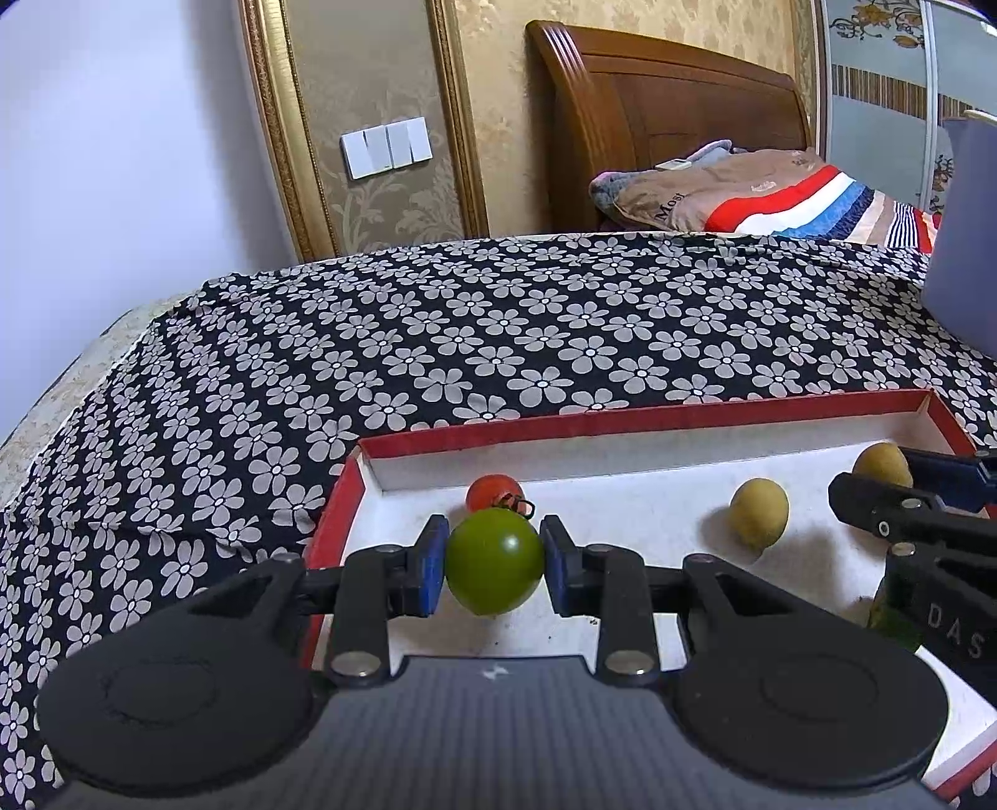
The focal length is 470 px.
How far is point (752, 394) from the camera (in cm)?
25.2
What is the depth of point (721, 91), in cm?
118.2
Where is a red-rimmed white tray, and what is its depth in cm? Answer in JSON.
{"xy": [648, 482], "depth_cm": 20.7}
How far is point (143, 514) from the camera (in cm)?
23.2
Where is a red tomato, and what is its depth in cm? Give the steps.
Position in the image: (490, 490)
Opposite edges: (466, 495), (519, 487)
Size in pixels = √((519 - 466)² + (495 - 487)²) = 54 px
True size ≈ 2.2 cm
Depth = focal length · true size / size in pixels = 470 · 2.2 / 54 = 19.1 cm
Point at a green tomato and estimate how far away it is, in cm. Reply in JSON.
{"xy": [493, 564], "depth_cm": 12.8}
